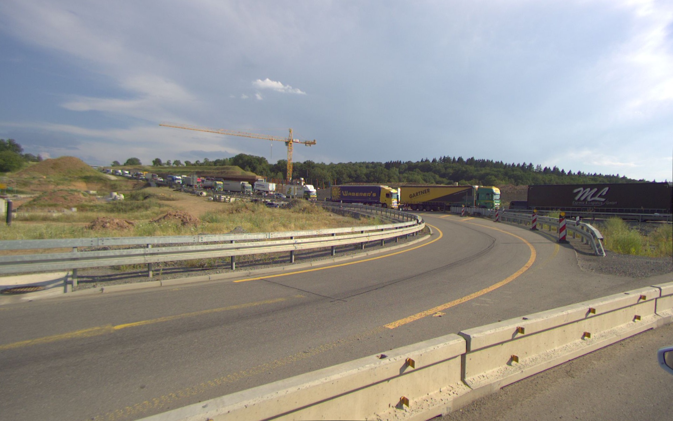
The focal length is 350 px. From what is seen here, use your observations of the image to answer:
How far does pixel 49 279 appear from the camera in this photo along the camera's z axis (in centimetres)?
757

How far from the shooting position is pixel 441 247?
14.2 metres

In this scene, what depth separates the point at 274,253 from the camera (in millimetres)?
11067

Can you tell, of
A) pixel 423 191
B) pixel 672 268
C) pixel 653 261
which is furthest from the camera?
pixel 423 191

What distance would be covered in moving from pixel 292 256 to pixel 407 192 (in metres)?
50.4

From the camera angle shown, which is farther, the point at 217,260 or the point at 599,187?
the point at 599,187

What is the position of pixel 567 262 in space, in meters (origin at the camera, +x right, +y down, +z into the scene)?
(6.66, 1.40, 10.06)

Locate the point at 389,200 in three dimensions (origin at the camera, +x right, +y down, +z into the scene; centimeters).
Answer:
(925, -211, 6264)

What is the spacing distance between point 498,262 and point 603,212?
36.5 meters

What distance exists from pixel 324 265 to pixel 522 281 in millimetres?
4885

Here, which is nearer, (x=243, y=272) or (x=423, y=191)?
(x=243, y=272)

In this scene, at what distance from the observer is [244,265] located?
935 centimetres

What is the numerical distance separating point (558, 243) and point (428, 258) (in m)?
8.06

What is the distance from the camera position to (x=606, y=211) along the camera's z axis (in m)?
37.3

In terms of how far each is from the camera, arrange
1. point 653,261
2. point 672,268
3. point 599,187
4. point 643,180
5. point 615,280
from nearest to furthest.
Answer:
point 615,280, point 672,268, point 653,261, point 643,180, point 599,187

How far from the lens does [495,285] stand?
7031 millimetres

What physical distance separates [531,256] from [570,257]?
1.20 metres

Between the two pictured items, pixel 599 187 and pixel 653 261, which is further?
pixel 599 187

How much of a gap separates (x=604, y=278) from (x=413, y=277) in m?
4.29

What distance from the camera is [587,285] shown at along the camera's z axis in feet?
23.1

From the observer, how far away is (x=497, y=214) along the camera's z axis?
40212mm

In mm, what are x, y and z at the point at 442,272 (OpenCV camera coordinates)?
(2562, 1412, 8561)

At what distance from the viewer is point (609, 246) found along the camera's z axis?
15617mm
